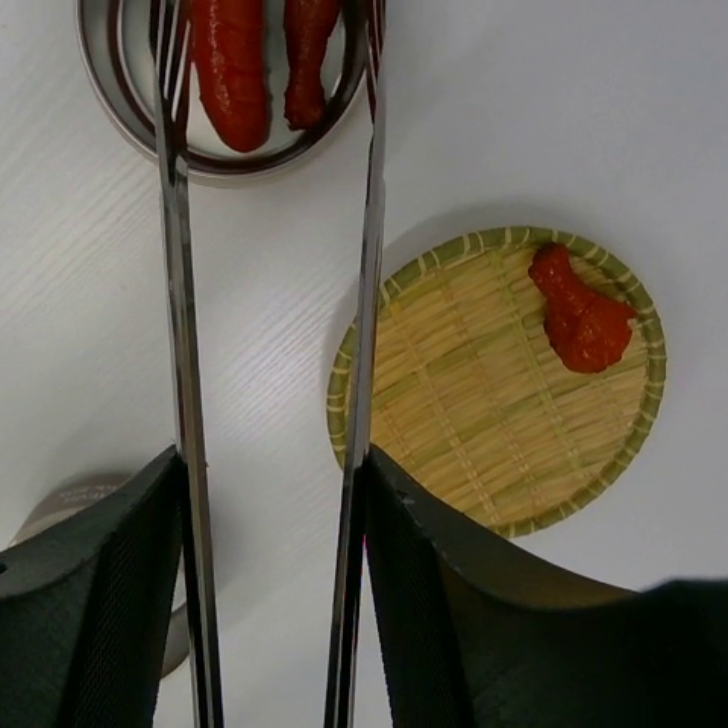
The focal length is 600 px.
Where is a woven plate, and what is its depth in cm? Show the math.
Location: (517, 439)
Edges: (376, 373), (661, 390)
Apparent size = sqrt((661 - 376)^2 + (390 - 373)^2) = 286 px
Real size: about 15.1 cm
Distance = focal length * real size / apparent size = 600 * 15.1 / 286 = 31.7 cm
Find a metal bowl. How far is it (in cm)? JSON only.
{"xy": [112, 26], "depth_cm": 24.1}
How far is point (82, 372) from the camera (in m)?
0.315
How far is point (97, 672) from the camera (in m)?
0.070
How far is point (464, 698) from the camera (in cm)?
6.3
